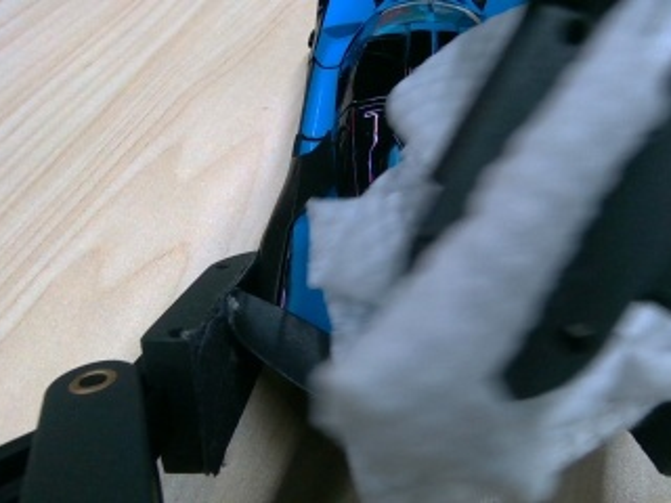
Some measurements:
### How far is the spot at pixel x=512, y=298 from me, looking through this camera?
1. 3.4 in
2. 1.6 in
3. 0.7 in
2

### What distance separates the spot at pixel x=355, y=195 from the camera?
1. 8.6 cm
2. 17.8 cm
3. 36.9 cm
1

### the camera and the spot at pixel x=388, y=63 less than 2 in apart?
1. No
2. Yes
1

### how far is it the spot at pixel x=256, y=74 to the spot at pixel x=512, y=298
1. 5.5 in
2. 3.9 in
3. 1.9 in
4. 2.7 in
1

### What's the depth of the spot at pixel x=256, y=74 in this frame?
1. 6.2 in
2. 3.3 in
1

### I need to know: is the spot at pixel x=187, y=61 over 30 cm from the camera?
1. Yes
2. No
2

